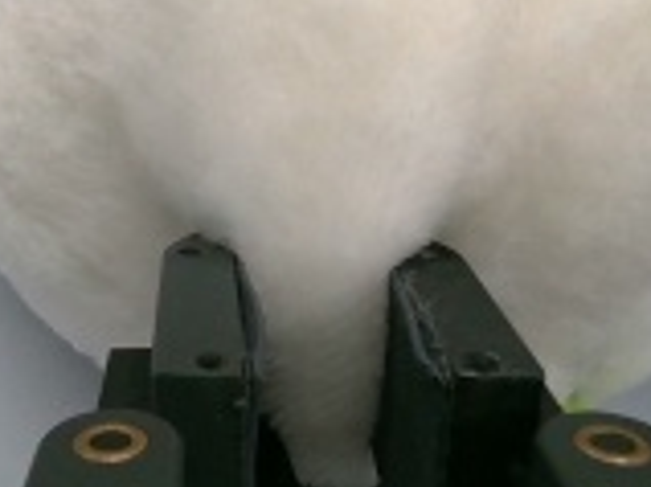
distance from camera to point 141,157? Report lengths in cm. 9.7
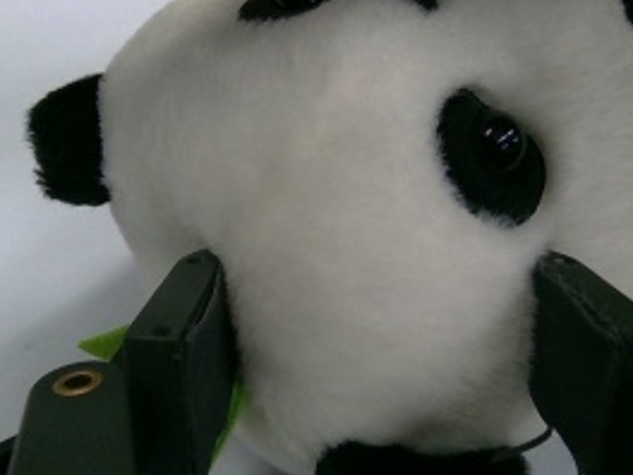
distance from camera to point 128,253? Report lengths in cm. 17.3
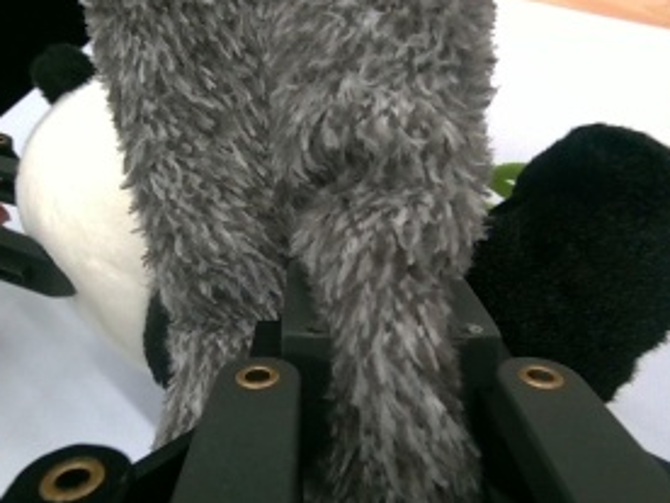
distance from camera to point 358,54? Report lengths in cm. 8.5
